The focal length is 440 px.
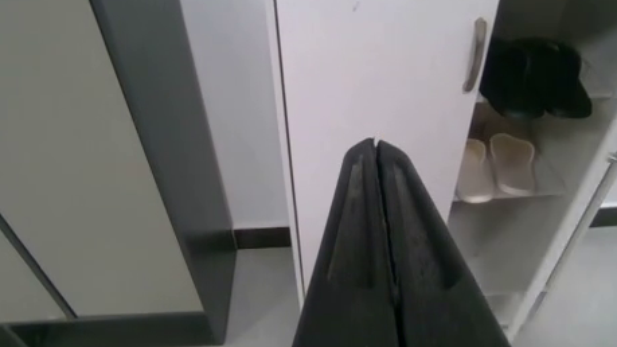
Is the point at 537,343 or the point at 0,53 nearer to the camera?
the point at 0,53

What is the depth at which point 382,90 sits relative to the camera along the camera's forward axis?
0.523 meters

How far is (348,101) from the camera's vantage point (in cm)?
53.2

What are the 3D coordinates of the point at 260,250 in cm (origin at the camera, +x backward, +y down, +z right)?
(-105.2, 18.4, -11.3)

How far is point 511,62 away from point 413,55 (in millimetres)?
223

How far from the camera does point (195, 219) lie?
0.763 m

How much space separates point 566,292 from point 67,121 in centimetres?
100.8

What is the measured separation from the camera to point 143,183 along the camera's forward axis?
61.2 centimetres

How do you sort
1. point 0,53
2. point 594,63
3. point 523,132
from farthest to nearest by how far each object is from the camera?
point 523,132 → point 594,63 → point 0,53

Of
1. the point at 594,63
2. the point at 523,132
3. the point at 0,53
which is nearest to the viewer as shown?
the point at 0,53

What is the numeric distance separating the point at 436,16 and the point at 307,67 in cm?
15.2

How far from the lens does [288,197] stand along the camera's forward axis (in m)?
0.628

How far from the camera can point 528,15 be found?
0.719m

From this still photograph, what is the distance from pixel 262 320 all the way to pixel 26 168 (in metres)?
0.540

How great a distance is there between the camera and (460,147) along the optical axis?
0.583 metres

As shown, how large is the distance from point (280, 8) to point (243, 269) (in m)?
0.692

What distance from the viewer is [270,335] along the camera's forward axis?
913mm

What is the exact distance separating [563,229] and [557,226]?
26 millimetres

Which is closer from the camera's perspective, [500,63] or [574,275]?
[500,63]

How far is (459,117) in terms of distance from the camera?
0.553 meters

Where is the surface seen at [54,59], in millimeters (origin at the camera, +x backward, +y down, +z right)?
(-493, -123, -274)

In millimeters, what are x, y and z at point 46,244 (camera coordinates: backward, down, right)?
(-684, 106, -391)
